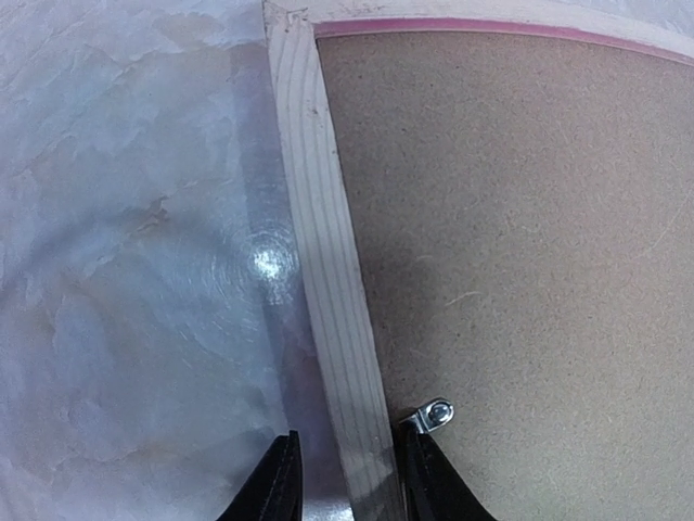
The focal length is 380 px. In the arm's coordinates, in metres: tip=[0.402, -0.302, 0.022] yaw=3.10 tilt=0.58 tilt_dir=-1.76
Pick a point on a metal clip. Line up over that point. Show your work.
Metal clip: pixel (434, 414)
Going straight down, the gripper lands at: (349, 441)
Offset right in the image ≈ 0.026 m
Offset up in the image ≈ 0.006 m
Image right, in the arm's axes = (cos(yaw), sin(yaw)) = (cos(3.10), sin(3.10)) = (-0.999, 0.042)
Image up, in the arm's axes = (-sin(yaw), cos(yaw)) = (-0.042, -0.999)
Move = offset right · image right + offset up · image up = 0.026 · (-0.999, 0.042) + 0.006 · (-0.042, -0.999) = (-0.026, -0.005) m
Target = tip + move = (0.402, -0.302) + (-0.026, -0.005) = (0.376, -0.307) m
Length of the move = √((-0.026)² + (-0.005)²) = 0.026 m
Lined up already (within 0.02 m)? 0.026 ≥ 0.02, so no
